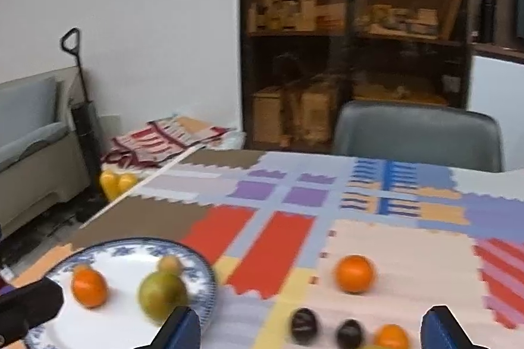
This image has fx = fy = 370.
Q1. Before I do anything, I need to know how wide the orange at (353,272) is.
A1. The orange at (353,272): about 3.8cm.

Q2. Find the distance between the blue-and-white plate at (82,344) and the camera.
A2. Somewhere near 27.3cm.

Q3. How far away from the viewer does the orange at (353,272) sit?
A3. Approximately 34.9cm.

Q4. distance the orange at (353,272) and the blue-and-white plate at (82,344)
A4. Approximately 26.9cm.

